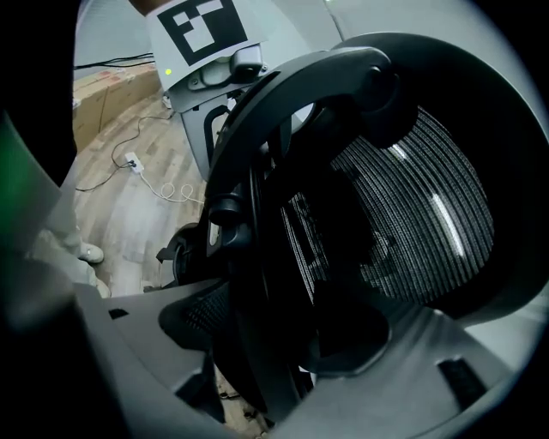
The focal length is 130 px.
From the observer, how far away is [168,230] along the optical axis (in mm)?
880

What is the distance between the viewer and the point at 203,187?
4.424 feet

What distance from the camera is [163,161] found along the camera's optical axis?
3.337 feet

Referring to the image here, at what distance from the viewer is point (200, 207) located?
121.4 centimetres

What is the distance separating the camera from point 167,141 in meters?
1.122

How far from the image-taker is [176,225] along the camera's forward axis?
3.120 ft

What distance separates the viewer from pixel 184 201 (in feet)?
3.602

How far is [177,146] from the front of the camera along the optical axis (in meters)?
1.215

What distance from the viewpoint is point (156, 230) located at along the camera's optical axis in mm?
795

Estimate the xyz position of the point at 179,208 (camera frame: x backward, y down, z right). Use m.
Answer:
(-1.028, -0.083, -0.878)
